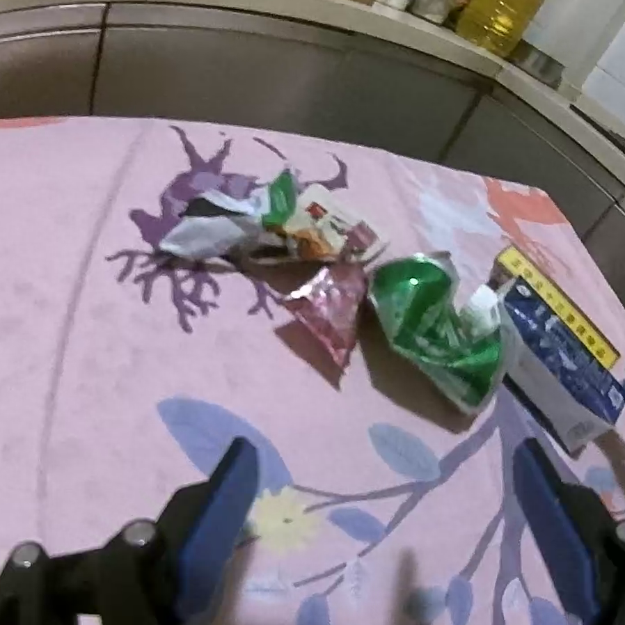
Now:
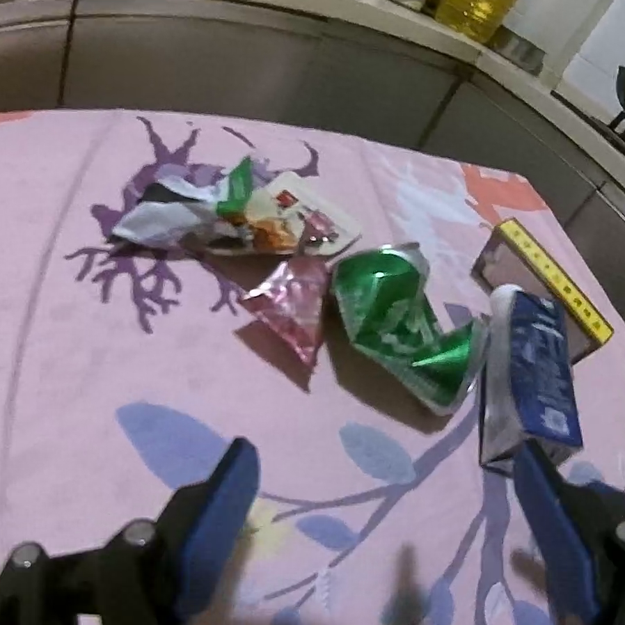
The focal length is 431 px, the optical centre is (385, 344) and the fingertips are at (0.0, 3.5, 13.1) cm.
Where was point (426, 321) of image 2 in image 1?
[452, 327]
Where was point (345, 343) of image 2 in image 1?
[383, 344]
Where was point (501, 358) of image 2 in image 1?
[523, 363]
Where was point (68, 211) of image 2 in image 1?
[108, 215]
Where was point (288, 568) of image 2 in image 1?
[318, 558]
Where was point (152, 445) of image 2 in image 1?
[191, 440]
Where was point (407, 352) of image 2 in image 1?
[438, 354]
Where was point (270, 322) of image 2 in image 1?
[308, 323]
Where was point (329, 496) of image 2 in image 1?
[358, 490]
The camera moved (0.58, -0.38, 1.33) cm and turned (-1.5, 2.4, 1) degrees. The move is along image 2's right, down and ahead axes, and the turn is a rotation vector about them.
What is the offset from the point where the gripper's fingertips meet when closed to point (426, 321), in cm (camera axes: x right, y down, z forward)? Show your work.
Same point in image 1: (452, 327)
Lens distortion: small
With the camera's turn undone = (452, 327) rotated by (1.5, -2.4, -1) degrees = (433, 315)
Disparity in x = 433 - 426 = 7 px, too small to triangulate
Depth by eye ≈ 22.2 cm
Right of the camera = (x - centre x) * depth / focal length = (426 - 385) * 22.2 / 431 = 2.1 cm
Down from the camera = (y - centre y) * depth / focal length = (321 - 344) * 22.2 / 431 = -1.2 cm
From the fingertips = (right, down, depth) - fingertips = (2.1, -1.2, 22.2) - (0.0, 3.5, 13.1) = (2.1, -4.7, 9.1) cm
Is that point where the fingertips would close? no
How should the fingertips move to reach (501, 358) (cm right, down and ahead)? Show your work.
Same point in image 1: (523, 363)
Lens distortion: small
With the camera's turn undone = (523, 363) rotated by (1.5, -2.4, -1) degrees = (503, 349)
Disparity in y = 349 - 358 = -9 px, too small to triangulate
Depth by eye ≈ 25.4 cm
Right of the camera ≈ 7.0 cm
Down from the camera ≈ 0.8 cm
From the fingertips = (right, down, depth) - fingertips = (7.0, 0.8, 25.4) - (0.0, 3.5, 13.1) = (7.0, -2.7, 12.3) cm
Is that point where the fingertips would close? no
